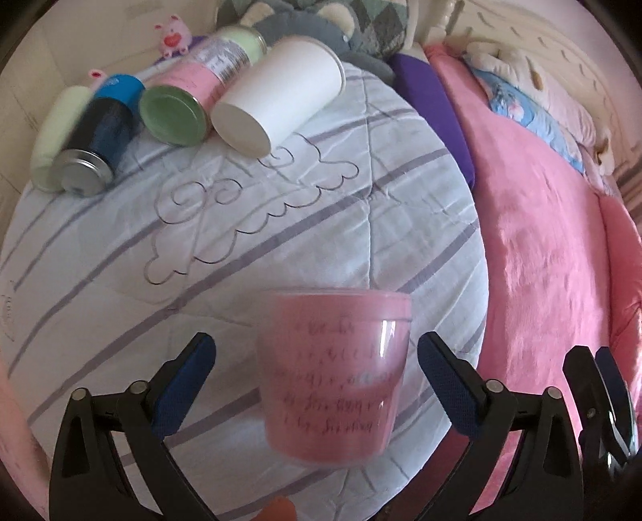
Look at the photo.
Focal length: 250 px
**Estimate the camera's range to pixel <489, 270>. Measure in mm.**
About 374 mm

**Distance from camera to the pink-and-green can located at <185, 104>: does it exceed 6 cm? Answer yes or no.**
Yes

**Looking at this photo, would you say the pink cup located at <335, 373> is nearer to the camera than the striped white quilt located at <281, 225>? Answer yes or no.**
Yes

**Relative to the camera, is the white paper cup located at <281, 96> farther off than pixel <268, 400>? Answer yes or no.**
Yes

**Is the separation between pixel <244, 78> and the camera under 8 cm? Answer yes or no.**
No

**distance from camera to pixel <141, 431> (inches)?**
About 1.7 in

